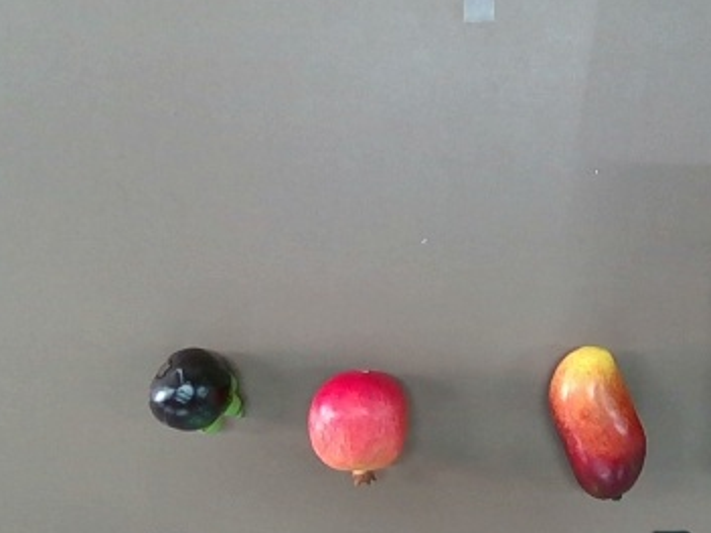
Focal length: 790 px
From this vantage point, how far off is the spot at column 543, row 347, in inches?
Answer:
24.6 in.
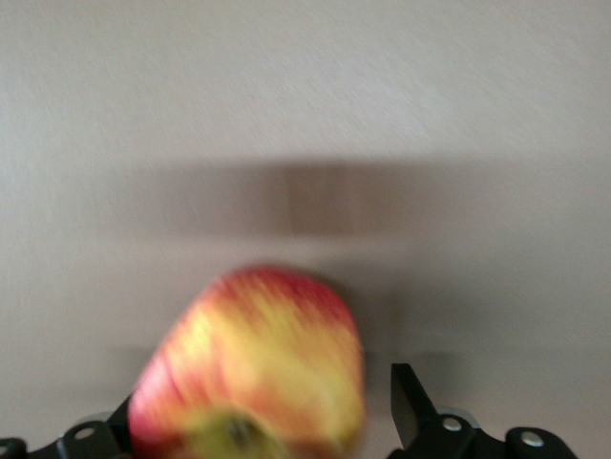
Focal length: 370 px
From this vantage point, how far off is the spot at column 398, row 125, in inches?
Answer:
5.2 in.
